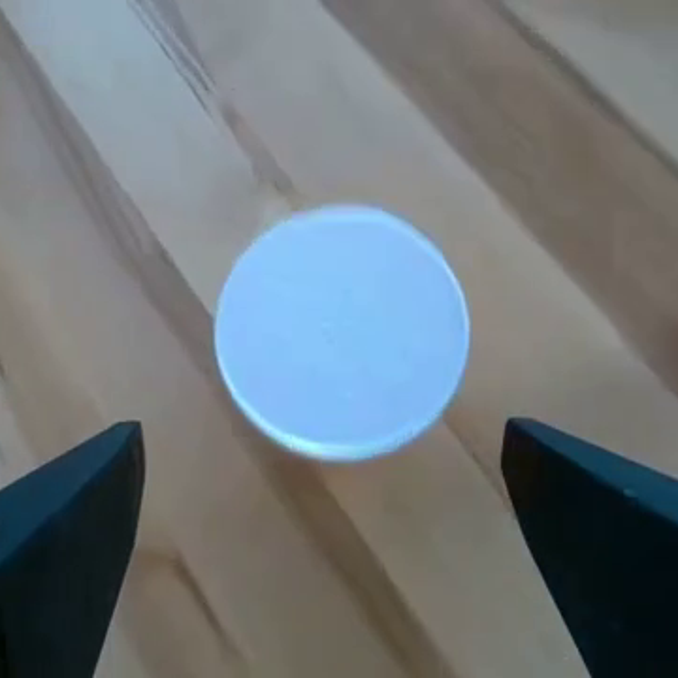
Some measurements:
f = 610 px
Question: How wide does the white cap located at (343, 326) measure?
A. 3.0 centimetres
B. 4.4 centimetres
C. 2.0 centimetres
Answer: B. 4.4 centimetres

